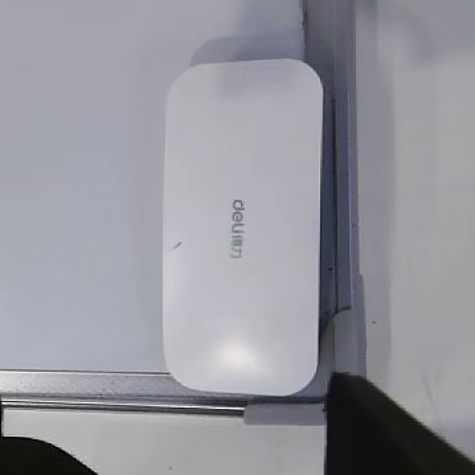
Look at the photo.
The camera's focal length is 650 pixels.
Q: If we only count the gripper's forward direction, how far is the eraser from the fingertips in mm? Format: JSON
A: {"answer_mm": 164}
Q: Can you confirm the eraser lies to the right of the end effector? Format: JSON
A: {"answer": true}
